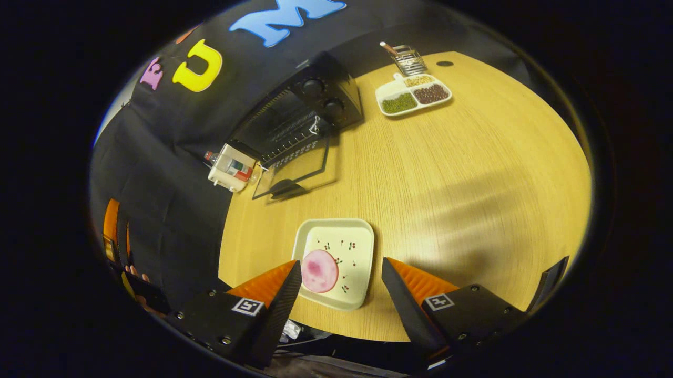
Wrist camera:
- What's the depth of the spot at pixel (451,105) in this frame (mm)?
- around 214mm
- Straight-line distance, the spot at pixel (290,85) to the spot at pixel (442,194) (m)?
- around 0.310m
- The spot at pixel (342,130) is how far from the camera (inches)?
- around 14.4in
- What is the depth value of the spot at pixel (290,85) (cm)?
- around 23.1cm
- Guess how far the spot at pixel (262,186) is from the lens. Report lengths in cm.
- around 40.5cm
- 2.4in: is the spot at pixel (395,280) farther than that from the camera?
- yes
